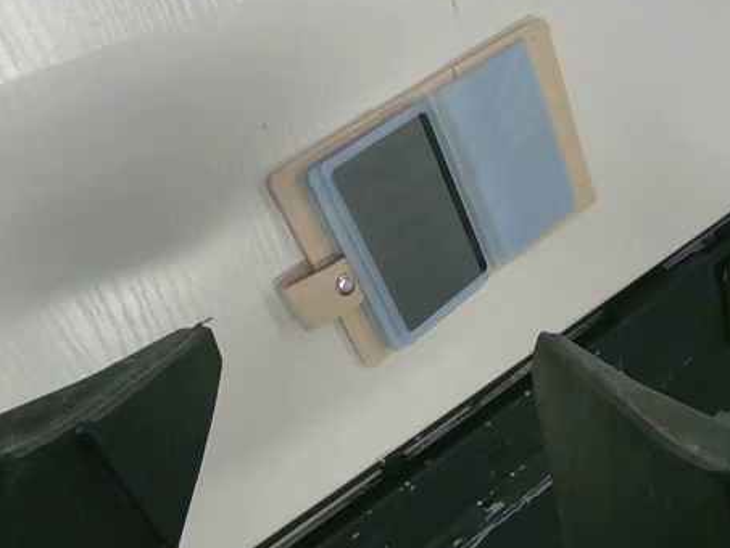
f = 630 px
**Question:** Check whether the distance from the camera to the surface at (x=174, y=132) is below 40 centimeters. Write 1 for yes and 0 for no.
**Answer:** 1

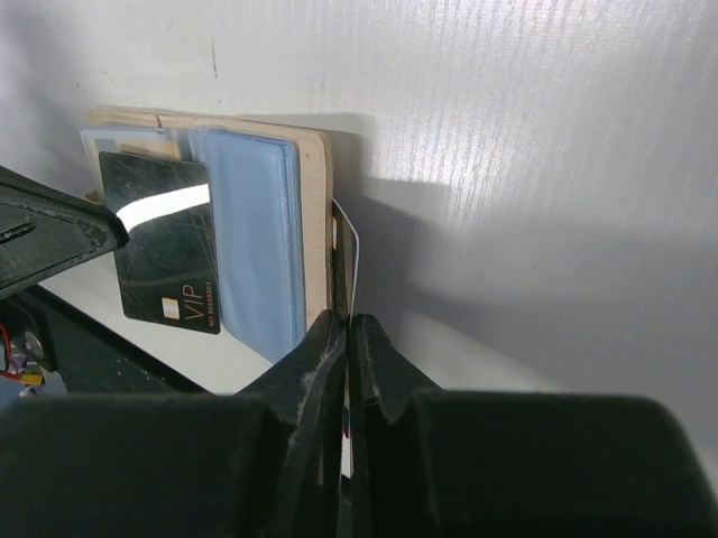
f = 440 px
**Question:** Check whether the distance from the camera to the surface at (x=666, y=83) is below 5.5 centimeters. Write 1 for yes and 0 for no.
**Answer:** 0

